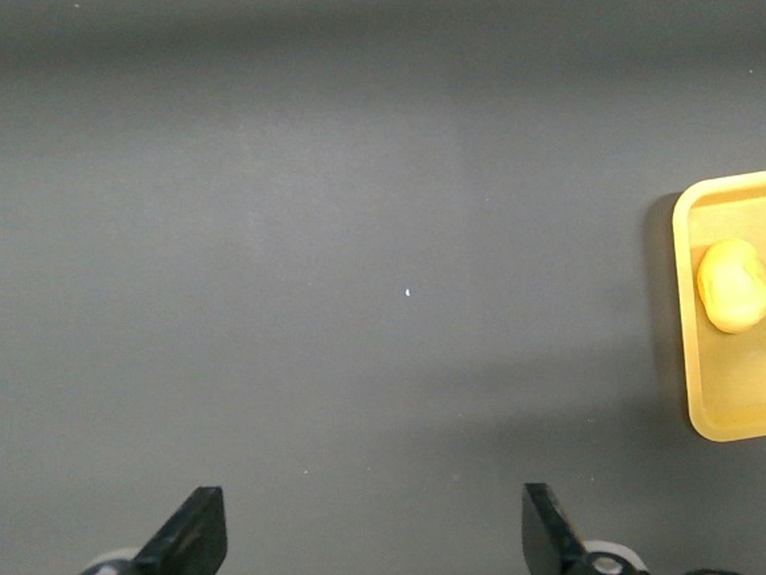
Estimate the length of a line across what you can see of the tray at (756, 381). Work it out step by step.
Real size ≈ 26.1 cm
Edge pixels: (750, 174), (750, 436)
Size in pixels = 436 - 174 = 262 px
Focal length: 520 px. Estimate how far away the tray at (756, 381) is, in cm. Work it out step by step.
Distance from the camera = focal length · real size / size in pixels = 520 · 26.1 / 262 = 51.8 cm
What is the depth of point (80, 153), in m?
0.503
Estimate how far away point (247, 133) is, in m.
0.504
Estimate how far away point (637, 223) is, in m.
0.521
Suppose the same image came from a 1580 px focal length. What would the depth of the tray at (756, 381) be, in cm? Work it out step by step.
Distance from the camera = focal length · real size / size in pixels = 1580 · 26.1 / 262 = 157.4 cm
